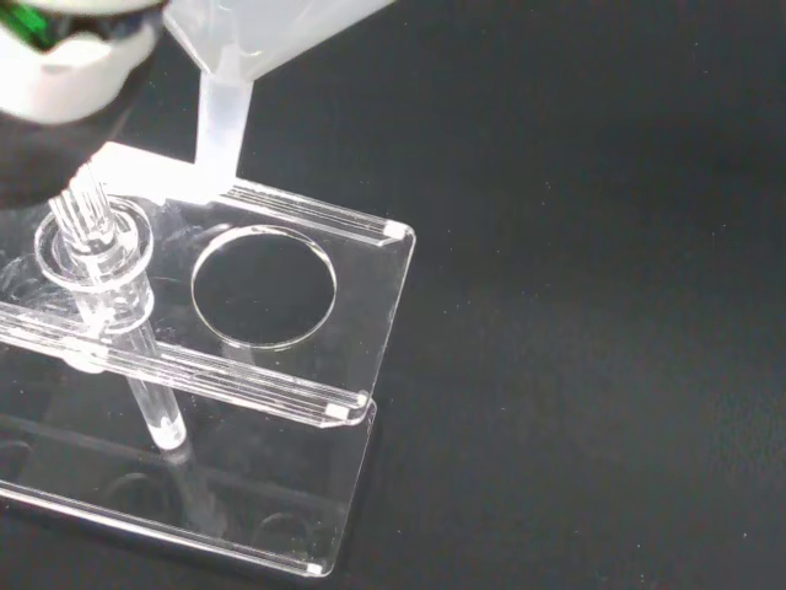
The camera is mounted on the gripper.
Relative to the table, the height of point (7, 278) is 0.178 m.
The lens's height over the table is 0.388 m.
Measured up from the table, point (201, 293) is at 0.176 m.
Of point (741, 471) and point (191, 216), point (741, 471) is lower.
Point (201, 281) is 0.177 m above the table.
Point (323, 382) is 0.177 m above the table.
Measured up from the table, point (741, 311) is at 0.000 m.
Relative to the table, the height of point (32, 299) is 0.177 m.
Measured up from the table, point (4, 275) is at 0.178 m.
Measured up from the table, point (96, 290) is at 0.178 m.
